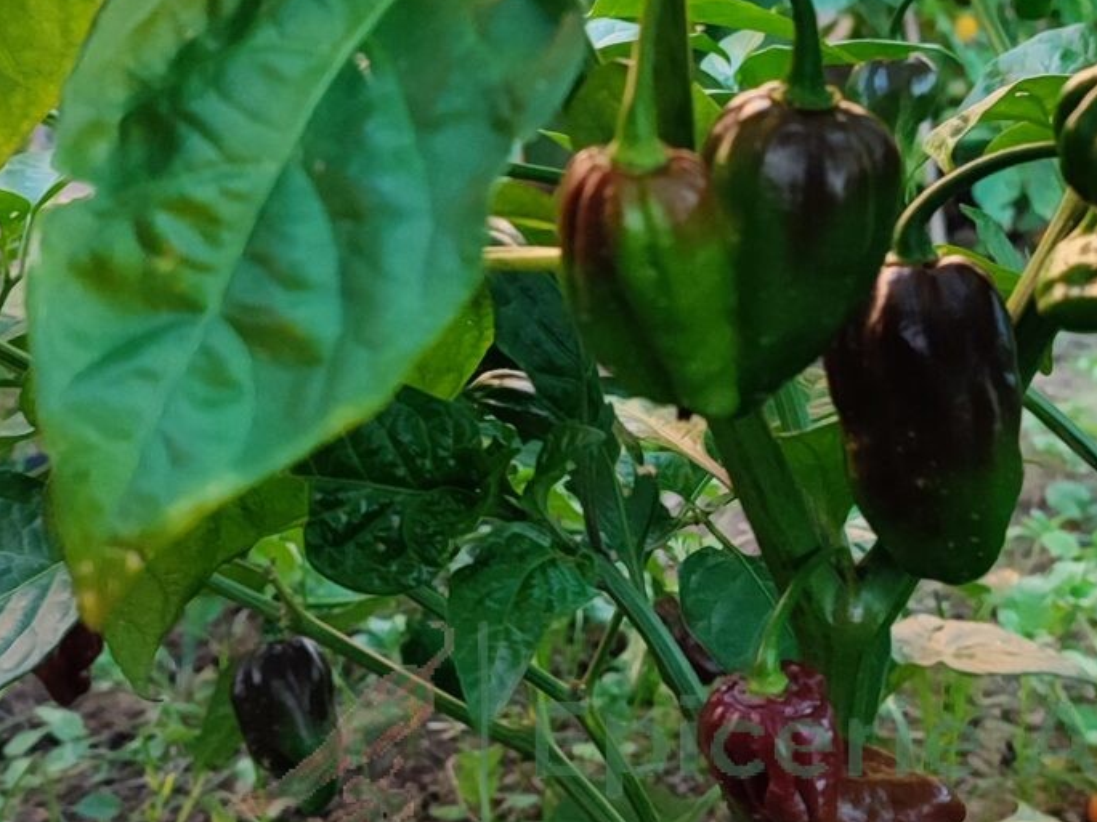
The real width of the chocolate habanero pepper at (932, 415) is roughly 1.1 inches.
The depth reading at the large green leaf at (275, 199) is 10.0 inches.
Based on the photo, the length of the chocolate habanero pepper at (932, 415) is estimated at 1.9 inches.
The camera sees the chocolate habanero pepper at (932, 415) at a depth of 13.1 inches.
